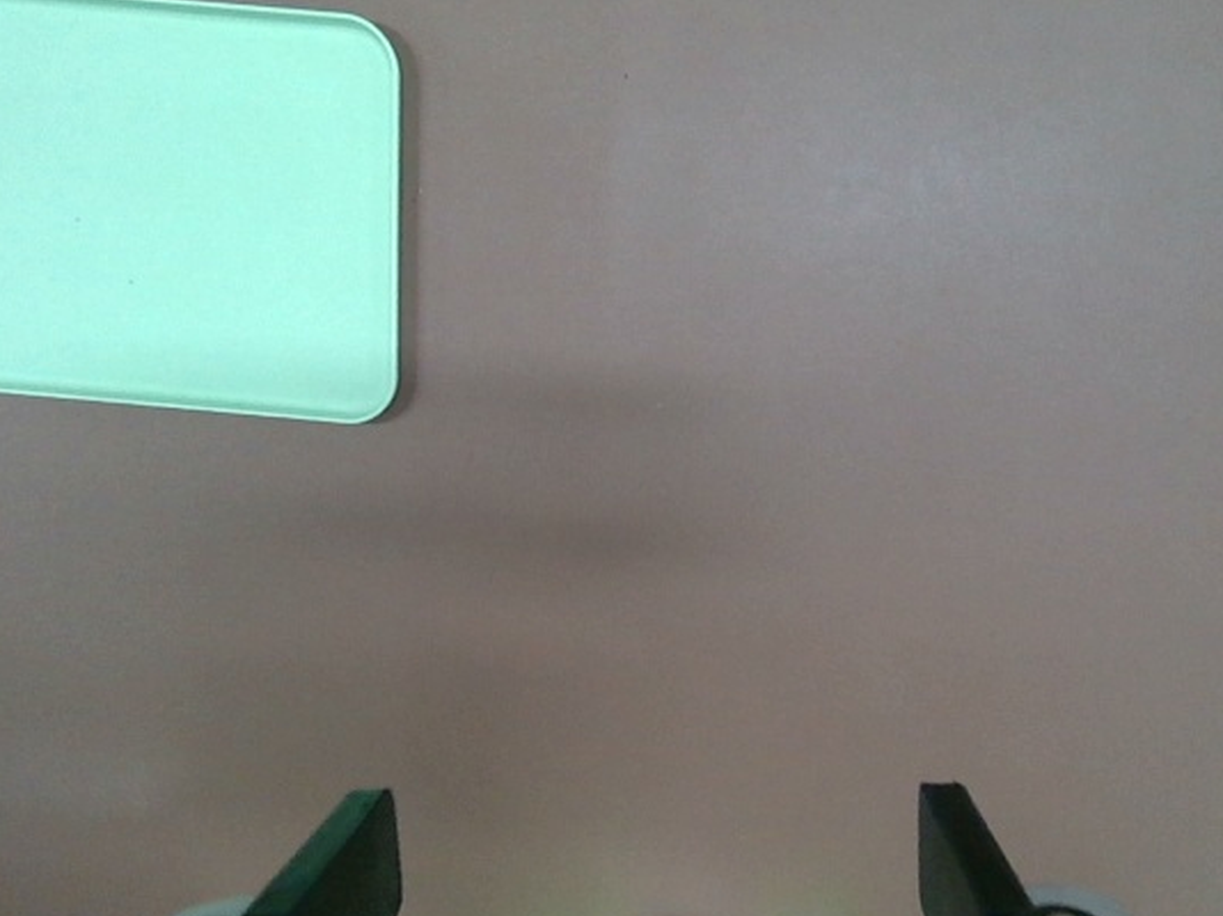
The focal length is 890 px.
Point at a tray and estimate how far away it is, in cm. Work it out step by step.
Location: (191, 156)
Endpoints: (186, 407), (190, 2)
Apparent span = √((190 − 186)² + (407 − 2)²) = 405 px
Actual span ≈ 26.7 cm
Depth = focal length × actual span ÷ apparent span = 890 × 26.7 ÷ 405 = 58.7 cm
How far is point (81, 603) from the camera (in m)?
0.665
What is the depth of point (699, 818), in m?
0.685
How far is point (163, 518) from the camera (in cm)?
64.8
